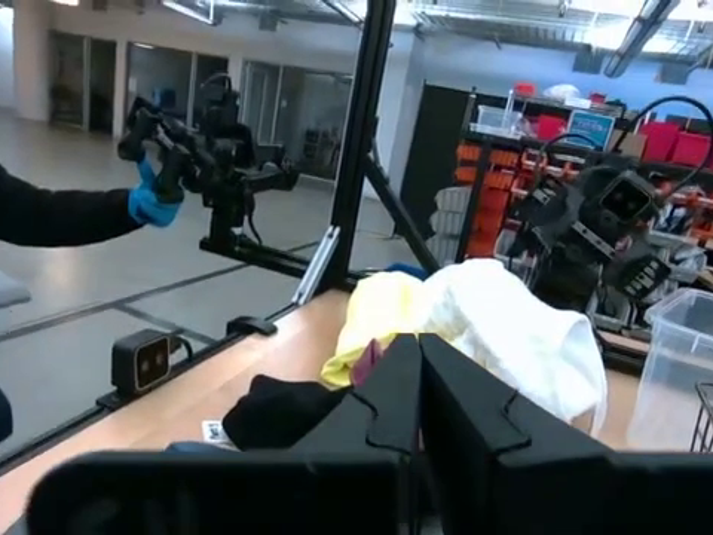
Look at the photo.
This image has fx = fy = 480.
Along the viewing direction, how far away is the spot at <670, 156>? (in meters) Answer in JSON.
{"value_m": 2.26}

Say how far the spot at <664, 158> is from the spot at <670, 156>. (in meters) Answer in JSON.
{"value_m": 0.03}

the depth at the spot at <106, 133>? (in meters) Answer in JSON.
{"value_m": 5.22}

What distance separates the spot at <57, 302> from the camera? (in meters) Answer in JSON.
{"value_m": 2.49}

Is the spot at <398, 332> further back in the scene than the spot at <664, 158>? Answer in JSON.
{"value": false}

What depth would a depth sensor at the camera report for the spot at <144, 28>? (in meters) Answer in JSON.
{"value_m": 5.10}

